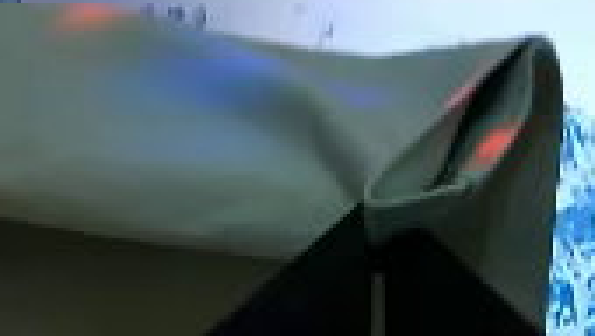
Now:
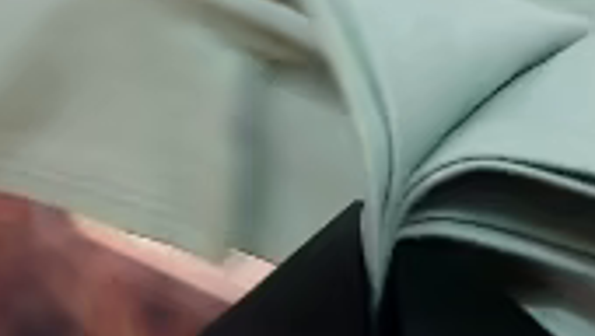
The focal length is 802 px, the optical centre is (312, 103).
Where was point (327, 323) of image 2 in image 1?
on the gripper
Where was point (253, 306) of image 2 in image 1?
on the gripper
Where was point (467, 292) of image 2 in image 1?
on the gripper
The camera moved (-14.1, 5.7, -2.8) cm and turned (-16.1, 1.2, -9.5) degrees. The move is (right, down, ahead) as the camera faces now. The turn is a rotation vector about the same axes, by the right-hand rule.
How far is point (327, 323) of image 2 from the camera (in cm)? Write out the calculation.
Match in image 1: it moves with the camera, so can't triangulate
Depth: about 11.1 cm
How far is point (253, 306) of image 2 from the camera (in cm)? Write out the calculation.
Match in image 1: it moves with the camera, so can't triangulate
Depth: about 11.6 cm
